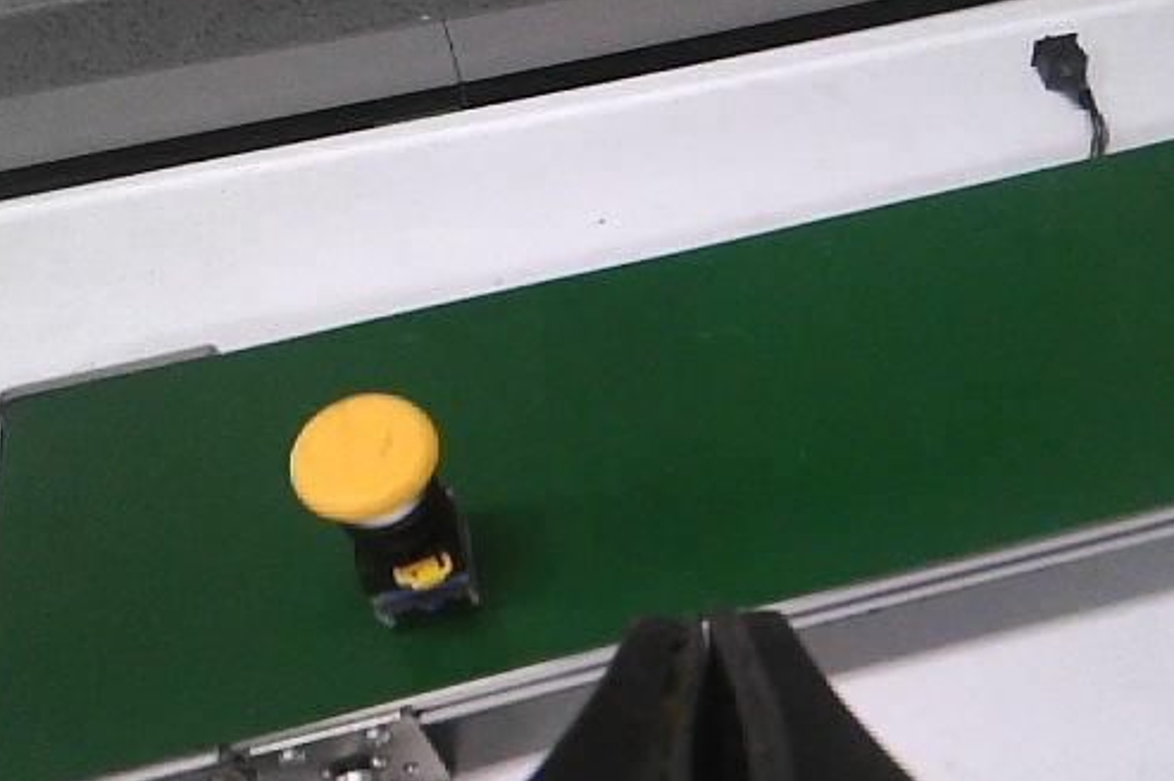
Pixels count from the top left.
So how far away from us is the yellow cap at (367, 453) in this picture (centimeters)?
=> 30.2 cm.
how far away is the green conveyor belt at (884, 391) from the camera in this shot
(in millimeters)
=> The green conveyor belt at (884, 391) sits about 391 mm away.
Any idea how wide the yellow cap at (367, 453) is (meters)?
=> I'd estimate 0.038 m.
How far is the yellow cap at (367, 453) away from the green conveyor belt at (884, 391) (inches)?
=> Somewhere around 6.8 in.
